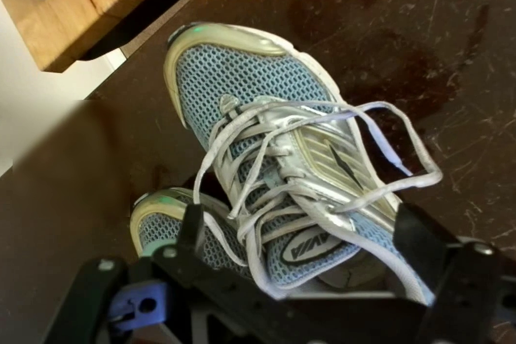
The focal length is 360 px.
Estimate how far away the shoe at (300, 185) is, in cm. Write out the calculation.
True size ~ 14.7 cm
Edges: (297, 288), (305, 53)
Apparent size = sqrt((305 - 297)**2 + (288 - 53)**2) = 235 px
Distance from the camera = focal length * true size / apparent size = 360 * 14.7 / 235 = 22.5 cm
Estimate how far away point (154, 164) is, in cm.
34.6
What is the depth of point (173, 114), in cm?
32.8
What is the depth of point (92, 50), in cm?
41.7
